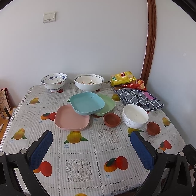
The straight-line distance between the brown bowl located at (111,119) and the green plate located at (107,105) is 105 mm.
From the look of it, the green plate located at (107,105) is 482 mm from the camera.
Seen from the camera, the pink plate located at (69,120) lies at a depth of 372 mm.
In this photo, of the point at (51,30) and the point at (19,129), the one closer to the camera is the point at (19,129).
